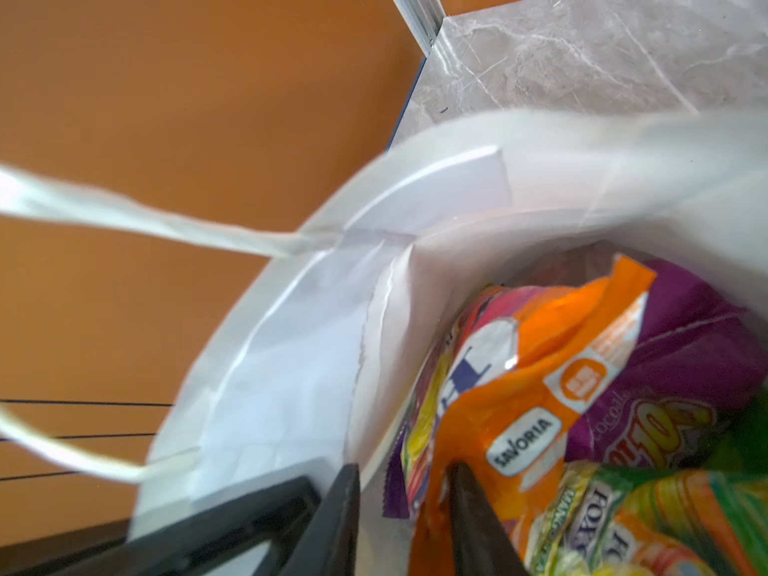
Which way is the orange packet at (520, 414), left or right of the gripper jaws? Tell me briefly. With the gripper as reference, the orange packet at (520, 414) sits to the right.
